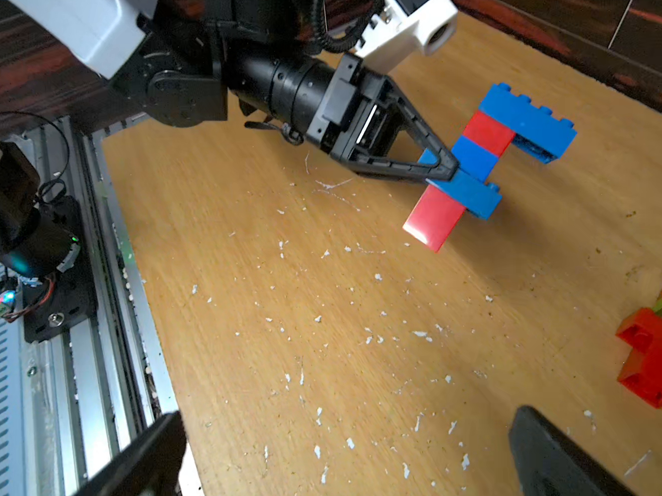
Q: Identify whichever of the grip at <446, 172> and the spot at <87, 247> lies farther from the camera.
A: That's the spot at <87, 247>.
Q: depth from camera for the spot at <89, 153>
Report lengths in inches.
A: It's about 22 inches away.
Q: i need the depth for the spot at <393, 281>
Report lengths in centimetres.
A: I'd say 37 centimetres.
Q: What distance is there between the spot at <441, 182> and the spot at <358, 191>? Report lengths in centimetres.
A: Close to 20 centimetres.
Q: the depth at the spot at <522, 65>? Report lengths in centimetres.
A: 53 centimetres, roughly.
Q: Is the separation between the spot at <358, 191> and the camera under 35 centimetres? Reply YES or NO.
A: NO
